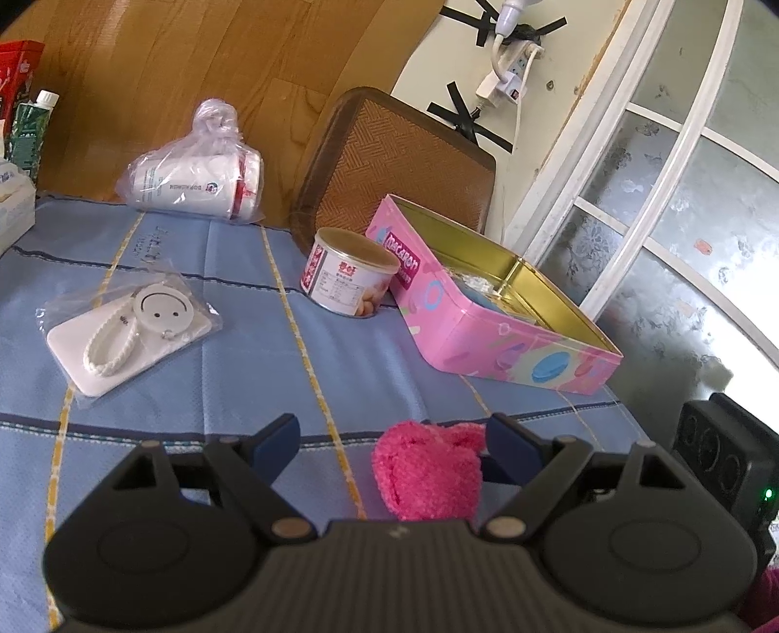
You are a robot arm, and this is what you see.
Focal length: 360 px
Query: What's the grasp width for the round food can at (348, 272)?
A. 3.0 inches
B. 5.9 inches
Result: A
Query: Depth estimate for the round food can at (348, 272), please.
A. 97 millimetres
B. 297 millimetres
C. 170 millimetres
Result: B
